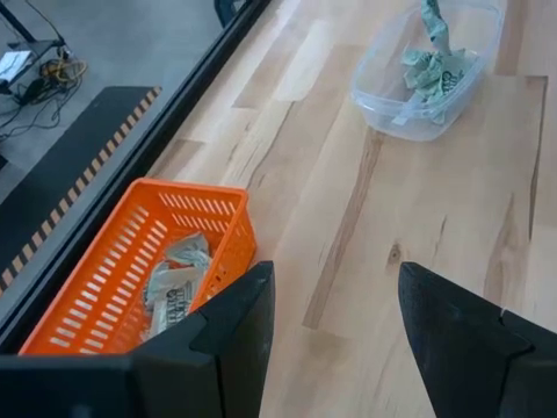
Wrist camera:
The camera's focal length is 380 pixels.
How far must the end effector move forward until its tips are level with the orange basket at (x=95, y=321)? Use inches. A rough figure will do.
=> 5 inches forward.
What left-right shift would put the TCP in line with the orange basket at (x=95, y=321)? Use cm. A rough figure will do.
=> Close to 17 centimeters to the left.
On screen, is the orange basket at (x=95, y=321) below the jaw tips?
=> Yes.
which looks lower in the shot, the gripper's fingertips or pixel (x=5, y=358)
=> In the shot, pixel (x=5, y=358) appears lower than the gripper's fingertips.
